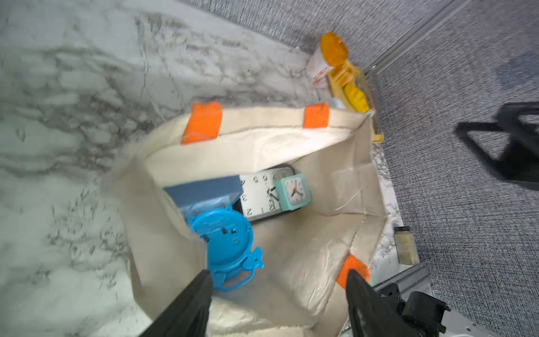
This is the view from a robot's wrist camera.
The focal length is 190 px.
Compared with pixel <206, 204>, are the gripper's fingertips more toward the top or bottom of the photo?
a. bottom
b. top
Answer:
a
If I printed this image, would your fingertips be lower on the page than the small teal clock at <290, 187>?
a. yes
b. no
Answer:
a
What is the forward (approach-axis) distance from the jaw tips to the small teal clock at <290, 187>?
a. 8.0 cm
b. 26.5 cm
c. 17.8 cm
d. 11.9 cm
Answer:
b
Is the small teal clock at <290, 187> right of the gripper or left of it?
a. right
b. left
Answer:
a
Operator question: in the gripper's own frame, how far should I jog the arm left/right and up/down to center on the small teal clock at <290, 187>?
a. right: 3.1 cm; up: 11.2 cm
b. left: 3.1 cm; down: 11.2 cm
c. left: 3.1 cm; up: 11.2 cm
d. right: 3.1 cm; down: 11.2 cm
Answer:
d
